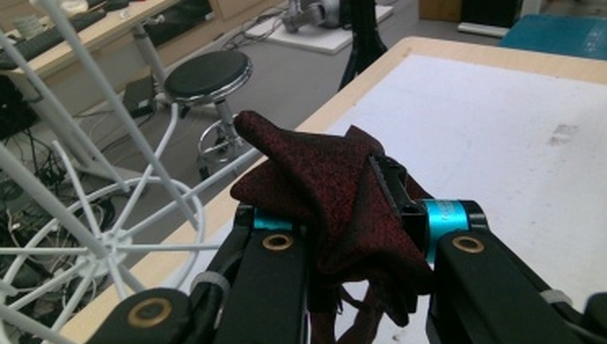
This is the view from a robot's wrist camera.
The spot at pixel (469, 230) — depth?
The camera is separated from the spot at pixel (469, 230) by 0.3 ft.
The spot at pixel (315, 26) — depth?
The camera is separated from the spot at pixel (315, 26) by 8.2 ft.
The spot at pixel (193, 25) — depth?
The camera is separated from the spot at pixel (193, 25) by 8.7 ft.
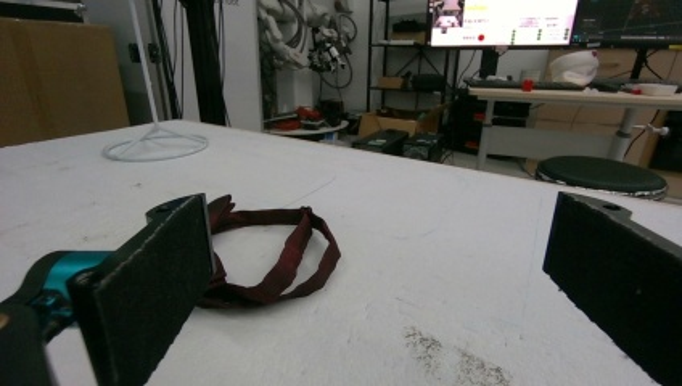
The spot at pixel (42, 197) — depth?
The camera is separated from the spot at pixel (42, 197) by 1.1 ft.
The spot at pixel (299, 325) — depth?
The camera is separated from the spot at pixel (299, 325) by 0.6 ft.
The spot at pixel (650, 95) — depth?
The camera is separated from the spot at pixel (650, 95) by 4.0 ft.
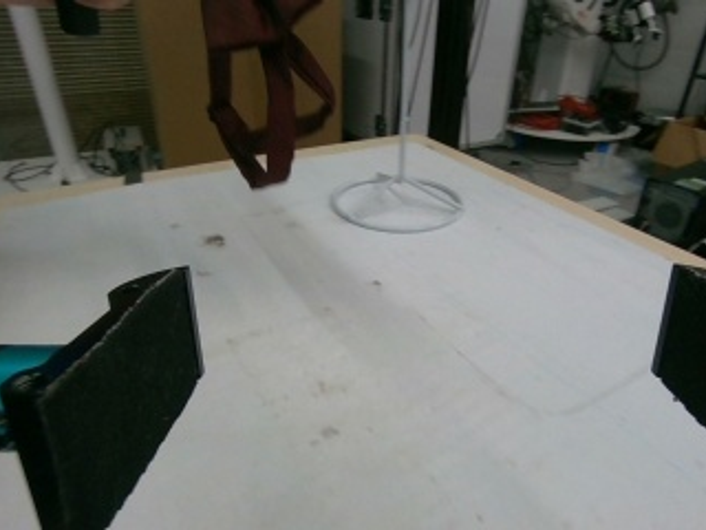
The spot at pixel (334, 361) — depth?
The camera is separated from the spot at pixel (334, 361) by 1.0 ft.
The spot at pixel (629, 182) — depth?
The camera is separated from the spot at pixel (629, 182) by 7.7 ft.
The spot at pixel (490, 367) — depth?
The camera is separated from the spot at pixel (490, 367) by 1.0 ft.
